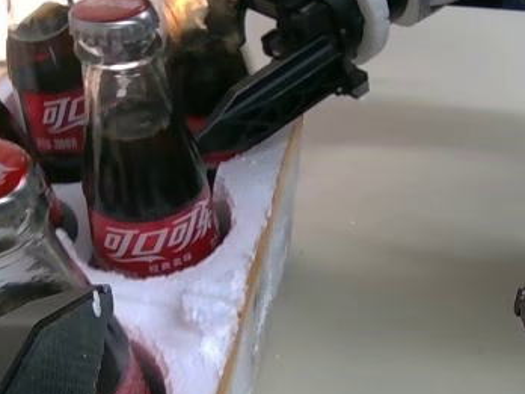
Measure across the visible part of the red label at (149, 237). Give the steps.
True size ~ 4.7 cm
Endpoints: (94, 249), (216, 224)
Size in pixels = sqrt((216 - 94)**2 + (249 - 224)**2) = 125 px
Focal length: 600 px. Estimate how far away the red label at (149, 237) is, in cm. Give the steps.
Distance = focal length * true size / size in pixels = 600 * 4.7 / 125 = 22.6 cm
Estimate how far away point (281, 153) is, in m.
0.254
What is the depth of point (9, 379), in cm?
6.8
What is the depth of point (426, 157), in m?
0.414
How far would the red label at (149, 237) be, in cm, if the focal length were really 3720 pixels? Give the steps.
Distance = focal length * true size / size in pixels = 3720 * 4.7 / 125 = 139.9 cm
